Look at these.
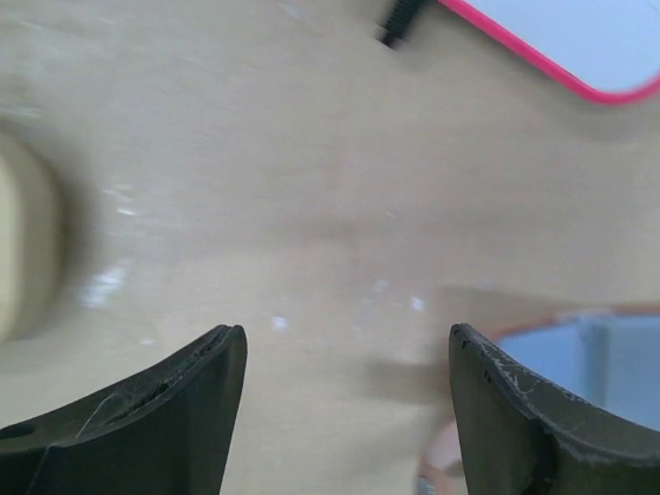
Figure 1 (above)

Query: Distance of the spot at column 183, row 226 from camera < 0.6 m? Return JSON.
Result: {"value": true}
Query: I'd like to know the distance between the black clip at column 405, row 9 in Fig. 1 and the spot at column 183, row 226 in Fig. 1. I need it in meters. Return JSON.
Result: {"value_m": 0.144}
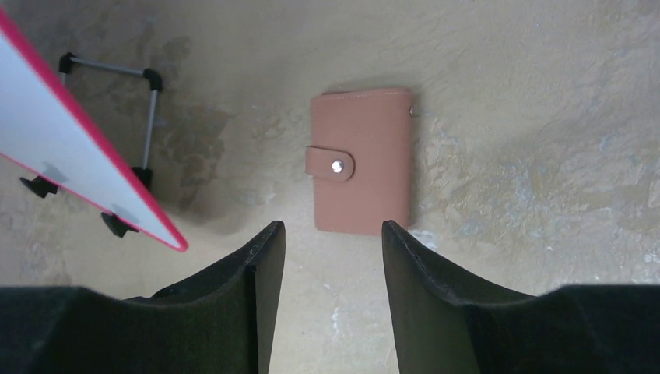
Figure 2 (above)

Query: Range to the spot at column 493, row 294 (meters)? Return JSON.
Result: {"value_m": 0.069}
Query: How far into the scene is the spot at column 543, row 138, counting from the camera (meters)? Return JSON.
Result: {"value_m": 0.214}
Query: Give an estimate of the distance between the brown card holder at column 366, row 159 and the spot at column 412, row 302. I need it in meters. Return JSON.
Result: {"value_m": 0.159}
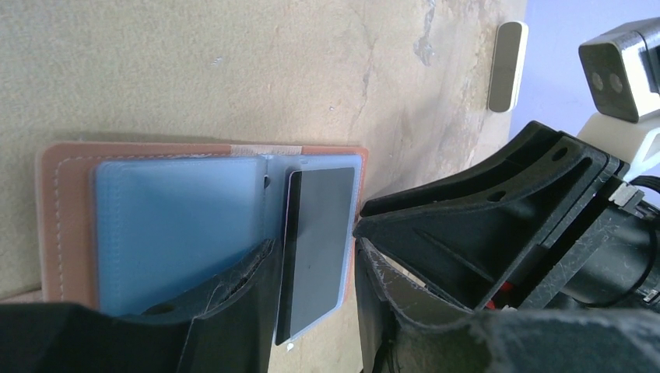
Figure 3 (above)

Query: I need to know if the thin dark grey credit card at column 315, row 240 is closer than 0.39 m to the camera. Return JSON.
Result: {"value": true}
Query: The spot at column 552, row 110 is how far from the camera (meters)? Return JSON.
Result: {"value_m": 0.535}
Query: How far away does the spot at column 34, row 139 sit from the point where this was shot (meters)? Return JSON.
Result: {"value_m": 0.087}
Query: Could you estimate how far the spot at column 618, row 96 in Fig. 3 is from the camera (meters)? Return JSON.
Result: {"value_m": 0.163}
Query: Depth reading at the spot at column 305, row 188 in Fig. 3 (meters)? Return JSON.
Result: {"value_m": 0.158}
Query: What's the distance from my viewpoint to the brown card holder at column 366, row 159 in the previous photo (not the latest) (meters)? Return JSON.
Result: {"value_m": 0.240}
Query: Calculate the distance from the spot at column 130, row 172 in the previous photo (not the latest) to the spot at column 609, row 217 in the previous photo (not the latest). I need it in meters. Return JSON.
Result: {"value_m": 0.301}
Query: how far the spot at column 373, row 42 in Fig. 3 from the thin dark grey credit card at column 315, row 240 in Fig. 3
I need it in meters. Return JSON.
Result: {"value_m": 0.122}
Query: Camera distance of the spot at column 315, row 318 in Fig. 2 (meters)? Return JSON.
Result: {"value_m": 0.295}
